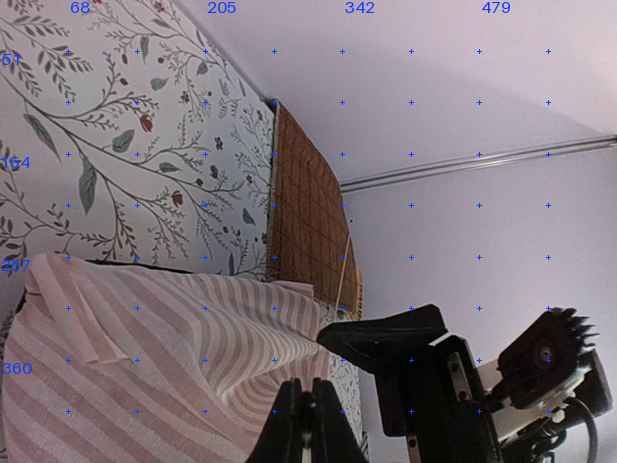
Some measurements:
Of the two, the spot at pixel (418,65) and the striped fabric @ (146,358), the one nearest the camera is the striped fabric @ (146,358).
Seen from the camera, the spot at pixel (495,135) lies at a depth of 73 cm.
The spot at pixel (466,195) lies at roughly 86 cm from the camera.
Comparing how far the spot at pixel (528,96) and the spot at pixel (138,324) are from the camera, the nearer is the spot at pixel (138,324).
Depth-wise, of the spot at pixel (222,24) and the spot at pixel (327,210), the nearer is the spot at pixel (222,24).
